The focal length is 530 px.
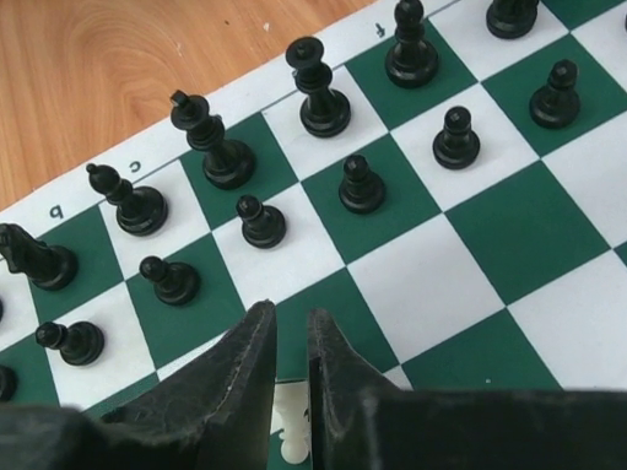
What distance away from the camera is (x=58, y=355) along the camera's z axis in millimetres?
189

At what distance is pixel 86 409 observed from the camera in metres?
0.179

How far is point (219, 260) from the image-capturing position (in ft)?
0.619

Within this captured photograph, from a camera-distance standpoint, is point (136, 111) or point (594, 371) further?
point (136, 111)

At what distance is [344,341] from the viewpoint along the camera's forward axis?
0.111 metres

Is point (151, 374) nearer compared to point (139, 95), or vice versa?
point (151, 374)

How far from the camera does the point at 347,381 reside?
0.088m

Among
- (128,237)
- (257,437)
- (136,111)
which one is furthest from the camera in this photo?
(136,111)

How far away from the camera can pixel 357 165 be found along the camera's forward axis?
6.51 inches

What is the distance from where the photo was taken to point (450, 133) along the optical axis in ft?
0.555

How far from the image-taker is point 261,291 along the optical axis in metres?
0.181

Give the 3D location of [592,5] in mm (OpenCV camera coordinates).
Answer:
(102, -84, 194)

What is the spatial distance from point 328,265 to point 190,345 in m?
0.054

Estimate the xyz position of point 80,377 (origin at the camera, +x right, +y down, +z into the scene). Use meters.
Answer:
(-0.082, 0.050, 0.184)

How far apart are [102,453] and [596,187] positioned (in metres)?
0.171

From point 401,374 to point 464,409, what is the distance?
133mm

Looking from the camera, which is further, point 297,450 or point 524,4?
point 524,4

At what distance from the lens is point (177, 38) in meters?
0.235

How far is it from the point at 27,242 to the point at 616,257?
195 mm

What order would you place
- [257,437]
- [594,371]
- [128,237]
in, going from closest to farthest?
[257,437]
[594,371]
[128,237]

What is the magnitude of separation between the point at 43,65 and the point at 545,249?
23.2 cm

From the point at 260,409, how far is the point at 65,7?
9.27 inches

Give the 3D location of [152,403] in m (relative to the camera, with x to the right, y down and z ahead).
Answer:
(-0.024, 0.026, 0.079)
